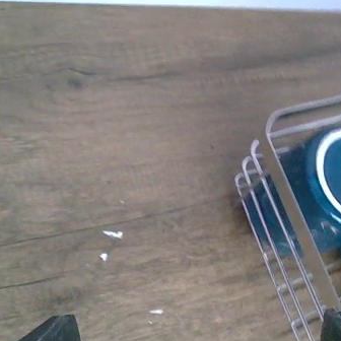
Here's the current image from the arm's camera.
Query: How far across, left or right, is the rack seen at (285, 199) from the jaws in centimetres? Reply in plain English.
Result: The off-center distance of the rack seen at (285, 199) from the gripper centerline is 5.6 cm right.
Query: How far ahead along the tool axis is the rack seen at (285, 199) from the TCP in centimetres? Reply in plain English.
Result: The forward offset of the rack seen at (285, 199) from the gripper's fingertips along the gripper's axis is 16.1 cm.
